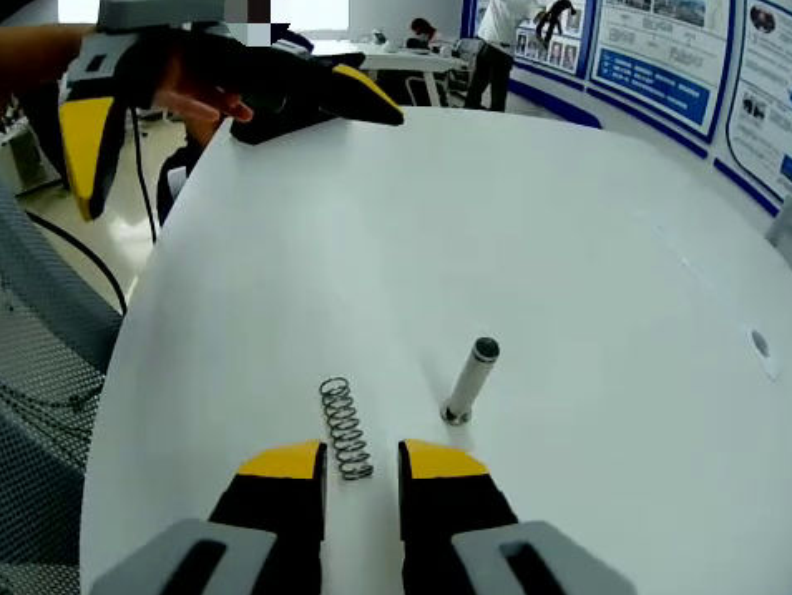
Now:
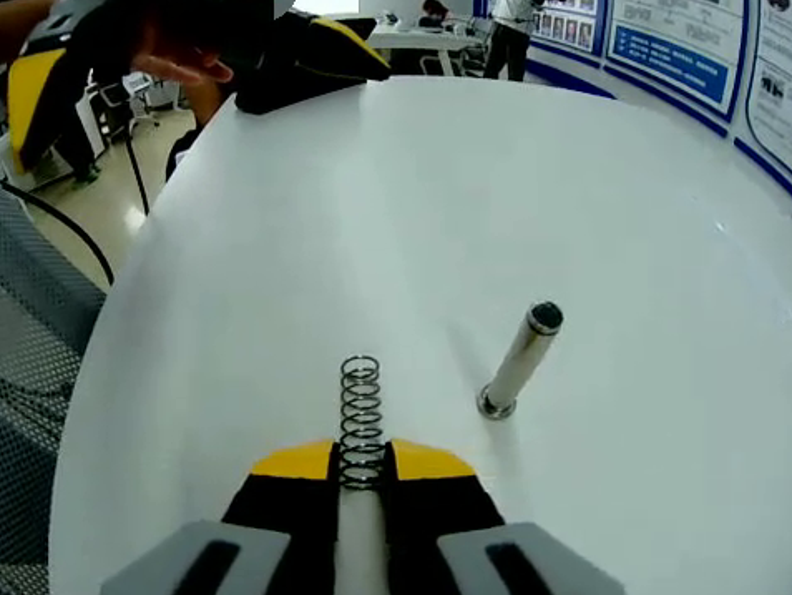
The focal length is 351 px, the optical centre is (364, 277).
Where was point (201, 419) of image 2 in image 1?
[218, 423]
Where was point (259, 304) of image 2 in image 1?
[262, 329]
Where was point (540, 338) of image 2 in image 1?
[482, 365]
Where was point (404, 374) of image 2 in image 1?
[379, 389]
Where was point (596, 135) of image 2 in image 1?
[569, 168]
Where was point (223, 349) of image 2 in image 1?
[233, 366]
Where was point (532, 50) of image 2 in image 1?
[516, 71]
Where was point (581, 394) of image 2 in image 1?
[529, 407]
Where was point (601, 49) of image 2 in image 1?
[585, 71]
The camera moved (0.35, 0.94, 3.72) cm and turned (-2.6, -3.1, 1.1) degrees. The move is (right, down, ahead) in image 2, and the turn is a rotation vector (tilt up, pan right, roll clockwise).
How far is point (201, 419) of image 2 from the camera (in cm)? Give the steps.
Match in image 1: (218, 423)
Lens distortion: too large to triangulate
Depth ≈ 12.8 cm
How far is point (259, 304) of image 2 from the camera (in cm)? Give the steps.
Match in image 1: (262, 329)
Lens distortion: small
Corrected for the turn = (262, 329) rotated by (2.6, 3.1, -1.1) degrees = (284, 314)
Parallax in x = 284 - 259 = 25 px
Pixels from centre = 284 - 364 = -80 px
Depth = (focal length · move right - pixels from centre · move ahead) / parallax = (351 · 0.35 - (-80) · 3.72) / 25 = (122.85 - (-297.6)) / 25 = 420.45 / 25 = 16.8 cm
